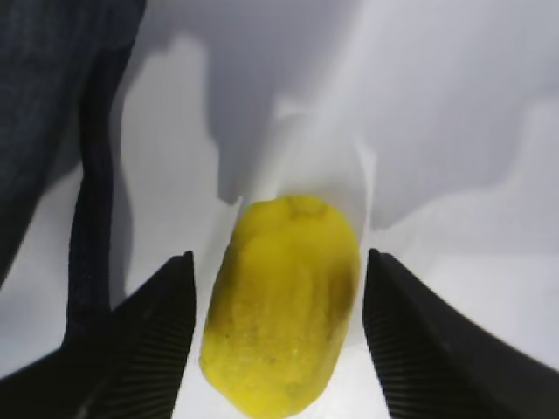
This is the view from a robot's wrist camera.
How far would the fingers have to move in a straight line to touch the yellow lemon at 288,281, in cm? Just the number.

0.6

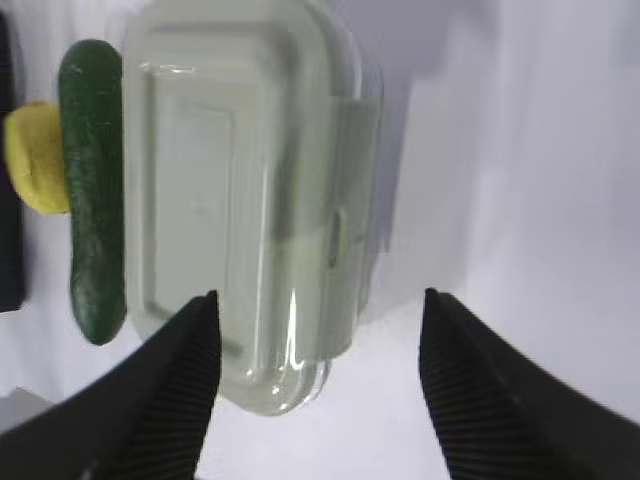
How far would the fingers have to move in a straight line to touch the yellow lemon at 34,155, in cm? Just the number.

23.9

